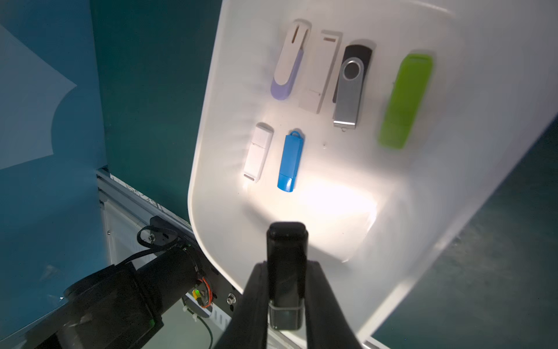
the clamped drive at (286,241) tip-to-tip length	4.5 centimeters
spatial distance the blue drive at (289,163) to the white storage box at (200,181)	8.4 centimeters
